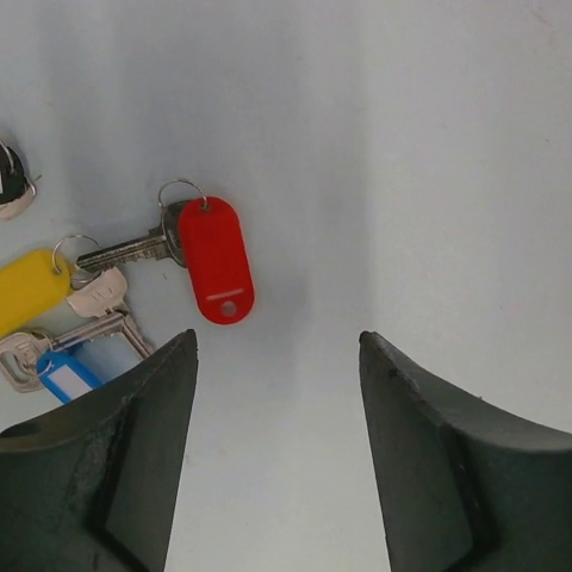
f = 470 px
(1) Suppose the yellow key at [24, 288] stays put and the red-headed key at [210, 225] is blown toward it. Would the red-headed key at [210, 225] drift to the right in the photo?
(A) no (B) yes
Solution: A
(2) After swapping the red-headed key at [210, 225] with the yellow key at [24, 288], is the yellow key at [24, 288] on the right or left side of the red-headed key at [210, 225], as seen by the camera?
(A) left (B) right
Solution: B
